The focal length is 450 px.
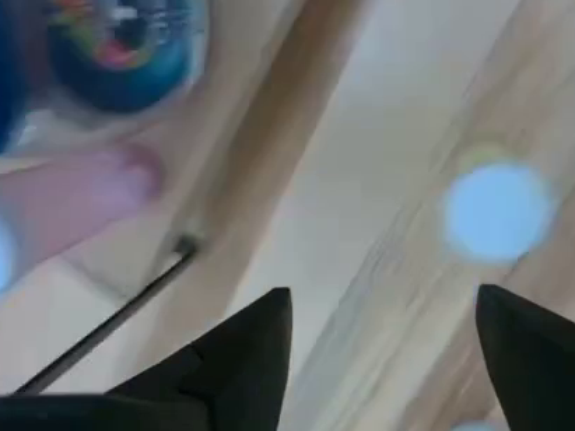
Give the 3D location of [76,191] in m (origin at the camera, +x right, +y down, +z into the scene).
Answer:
(-0.055, -0.006, 0.127)

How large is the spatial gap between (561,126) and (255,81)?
11.0cm

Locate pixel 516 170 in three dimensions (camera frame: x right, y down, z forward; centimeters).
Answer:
(8.7, -1.7, 16.4)

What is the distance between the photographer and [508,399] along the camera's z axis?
0.085 meters

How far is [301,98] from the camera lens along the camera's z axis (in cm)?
18.0

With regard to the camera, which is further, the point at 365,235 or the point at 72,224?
the point at 365,235

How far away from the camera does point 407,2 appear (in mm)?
158

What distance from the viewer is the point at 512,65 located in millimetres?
154

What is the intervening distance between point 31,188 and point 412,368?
0.167 meters

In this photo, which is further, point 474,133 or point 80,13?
point 474,133

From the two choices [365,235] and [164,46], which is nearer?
[164,46]

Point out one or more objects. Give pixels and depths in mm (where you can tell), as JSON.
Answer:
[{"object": "blue bottle", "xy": [114, 35], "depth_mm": 95}, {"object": "white-capped bottle", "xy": [494, 212]}]

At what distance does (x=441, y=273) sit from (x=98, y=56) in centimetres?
14.8

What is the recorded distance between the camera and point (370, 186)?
0.183 metres

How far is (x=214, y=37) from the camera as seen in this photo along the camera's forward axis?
135 millimetres

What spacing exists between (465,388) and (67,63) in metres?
0.197

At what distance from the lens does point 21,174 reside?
0.116 metres

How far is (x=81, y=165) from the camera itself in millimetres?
133
